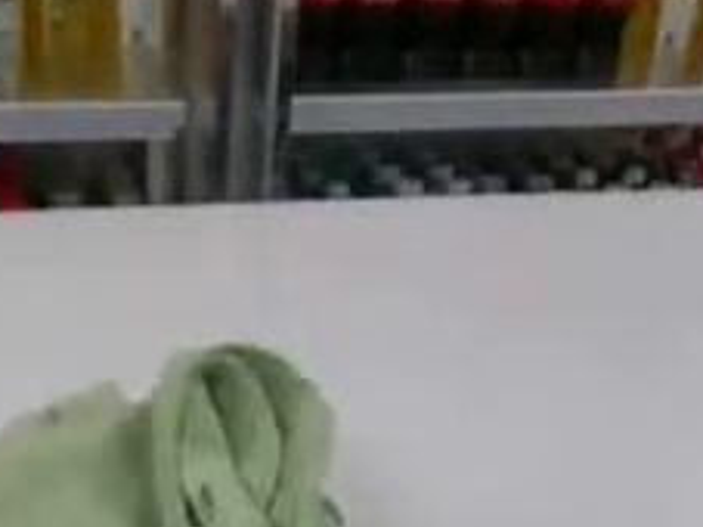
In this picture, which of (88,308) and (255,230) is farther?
(255,230)

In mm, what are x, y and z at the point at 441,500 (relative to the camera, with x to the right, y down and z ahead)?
(27, 75, 328)

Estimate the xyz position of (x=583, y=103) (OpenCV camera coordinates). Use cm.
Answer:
(25.6, -17.9, 121.8)

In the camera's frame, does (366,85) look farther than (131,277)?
Yes

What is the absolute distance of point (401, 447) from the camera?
1.159ft

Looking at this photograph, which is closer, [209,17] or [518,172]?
[209,17]

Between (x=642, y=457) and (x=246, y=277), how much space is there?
7.36 inches

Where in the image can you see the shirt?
(243,463)

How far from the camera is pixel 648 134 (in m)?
1.545

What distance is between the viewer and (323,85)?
1.127 meters

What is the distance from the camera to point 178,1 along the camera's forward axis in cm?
104.3

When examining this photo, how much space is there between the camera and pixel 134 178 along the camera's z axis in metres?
1.279

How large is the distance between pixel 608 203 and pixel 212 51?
19.39 inches

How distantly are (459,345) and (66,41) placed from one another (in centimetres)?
72.3

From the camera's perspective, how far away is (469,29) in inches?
46.31

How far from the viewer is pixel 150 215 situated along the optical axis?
0.523m

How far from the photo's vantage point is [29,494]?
0.852ft

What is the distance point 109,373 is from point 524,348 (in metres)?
0.170
